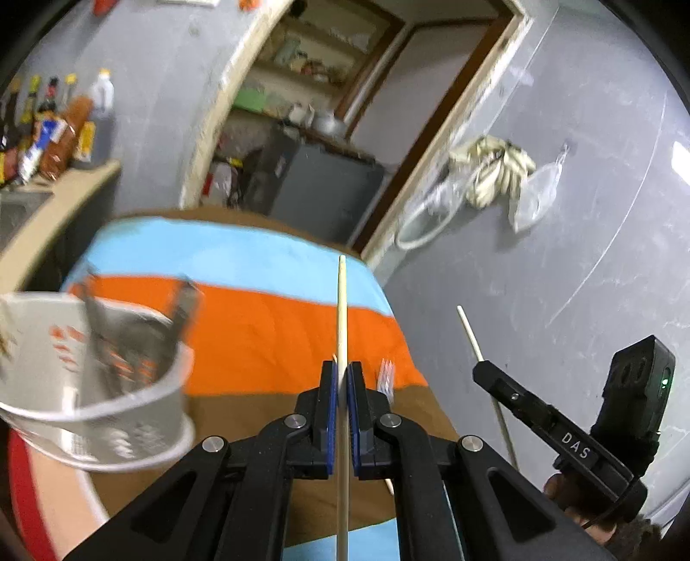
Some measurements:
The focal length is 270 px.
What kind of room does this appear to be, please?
It appears to be a kitchen or dining area with grey walls.
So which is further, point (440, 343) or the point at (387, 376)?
point (440, 343)
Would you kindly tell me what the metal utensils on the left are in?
They are in a white basket.
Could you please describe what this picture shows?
A black gripper holds a thin, pale stick above a table with wide coloured stripes, with a white basket of utensils on the left, bottles on a counter behind and a second black device on the right.
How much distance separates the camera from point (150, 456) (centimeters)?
13 centimeters
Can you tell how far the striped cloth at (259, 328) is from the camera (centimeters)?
31 centimeters
